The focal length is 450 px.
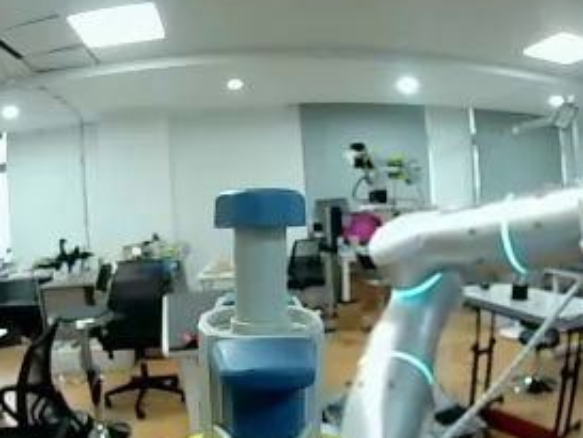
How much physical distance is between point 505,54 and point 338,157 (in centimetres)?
239.1

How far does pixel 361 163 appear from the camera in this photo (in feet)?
7.59

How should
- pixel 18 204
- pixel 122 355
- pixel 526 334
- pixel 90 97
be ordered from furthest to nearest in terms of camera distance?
pixel 18 204, pixel 90 97, pixel 122 355, pixel 526 334

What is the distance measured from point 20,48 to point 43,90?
85.4 cm

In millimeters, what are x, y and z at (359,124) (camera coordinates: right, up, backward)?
(856, 1179, -5557)

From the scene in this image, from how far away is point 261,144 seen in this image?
5.33 metres

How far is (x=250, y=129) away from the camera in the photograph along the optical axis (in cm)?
531.2

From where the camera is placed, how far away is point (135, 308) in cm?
293.4

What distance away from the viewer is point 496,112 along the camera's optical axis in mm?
5885

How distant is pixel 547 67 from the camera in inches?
163.05

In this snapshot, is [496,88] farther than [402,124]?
No

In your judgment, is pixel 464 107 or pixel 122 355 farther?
pixel 464 107

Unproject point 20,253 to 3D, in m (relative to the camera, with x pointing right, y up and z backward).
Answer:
(-3.287, -0.346, -4.813)

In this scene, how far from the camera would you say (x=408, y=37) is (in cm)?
358.6

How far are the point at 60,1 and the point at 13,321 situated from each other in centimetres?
380.0

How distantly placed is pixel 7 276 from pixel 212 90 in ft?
10.42

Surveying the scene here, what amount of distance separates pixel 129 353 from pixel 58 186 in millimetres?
2589

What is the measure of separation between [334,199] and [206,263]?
170.0 cm

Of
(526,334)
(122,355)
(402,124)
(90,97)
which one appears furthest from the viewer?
(402,124)

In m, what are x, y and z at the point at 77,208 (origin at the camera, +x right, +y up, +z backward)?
(-2.501, 0.170, -4.940)

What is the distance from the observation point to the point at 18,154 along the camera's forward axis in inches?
190.32

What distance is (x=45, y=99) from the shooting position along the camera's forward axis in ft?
12.72

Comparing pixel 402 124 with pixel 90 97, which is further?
pixel 402 124
